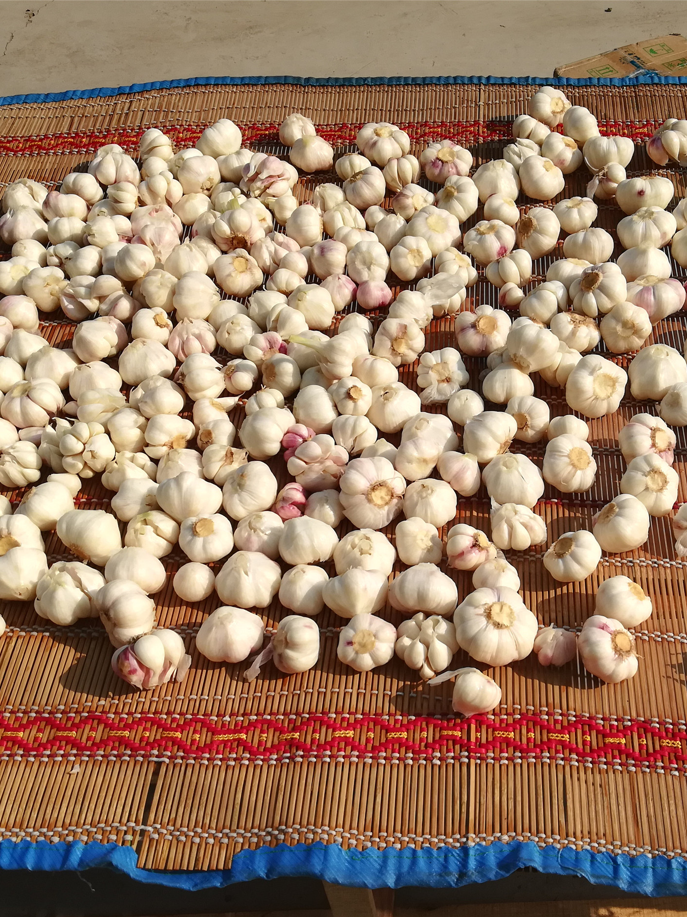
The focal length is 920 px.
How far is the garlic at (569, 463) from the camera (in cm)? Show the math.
Endpoints: (569, 434), (569, 492)
Physical span: about 5.7 cm
Apparent span = 492 - 434 = 58 px
Depth = focal length * physical span / apparent span = 920 * 5.7 / 58 = 90.4 cm
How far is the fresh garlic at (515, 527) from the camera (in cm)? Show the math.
Endpoints: (490, 525), (546, 526)
Physical span: about 5.1 cm
Apparent span = sqrt((546 - 490)^2 + (526 - 525)^2) = 56 px
Depth = focal length * physical span / apparent span = 920 * 5.1 / 56 = 83.8 cm
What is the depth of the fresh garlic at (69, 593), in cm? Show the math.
Endpoints: (37, 583), (104, 583)
Physical span: about 5.4 cm
Apparent span = 104 - 37 = 67 px
Depth = focal length * physical span / apparent span = 920 * 5.4 / 67 = 74.1 cm
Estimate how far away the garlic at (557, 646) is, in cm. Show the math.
Endpoints: (533, 646), (577, 646)
Physical span: about 3.7 cm
Apparent span = 577 - 533 = 44 px
Depth = focal length * physical span / apparent span = 920 * 3.7 / 44 = 77.4 cm
